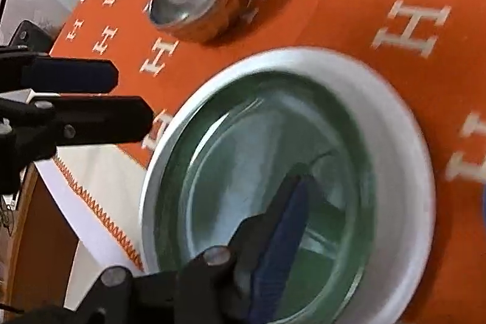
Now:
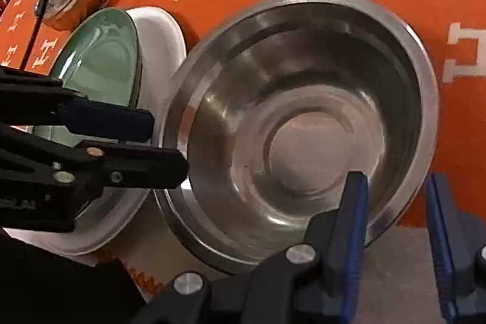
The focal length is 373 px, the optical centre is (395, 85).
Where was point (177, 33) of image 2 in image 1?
[405, 122]
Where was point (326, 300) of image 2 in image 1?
on the gripper
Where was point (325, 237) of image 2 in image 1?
on the gripper
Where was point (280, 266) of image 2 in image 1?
on the gripper
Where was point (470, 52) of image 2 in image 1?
out of view
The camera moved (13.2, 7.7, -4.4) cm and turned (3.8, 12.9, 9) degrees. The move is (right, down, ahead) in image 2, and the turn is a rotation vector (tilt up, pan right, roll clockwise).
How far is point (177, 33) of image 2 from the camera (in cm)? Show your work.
In image 1: (405, 122)
Lens distortion: too large to triangulate
Estimated depth ≈ 25.1 cm
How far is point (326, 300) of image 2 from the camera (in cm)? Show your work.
In image 1: it moves with the camera, so can't triangulate
Estimated depth ≈ 6.8 cm
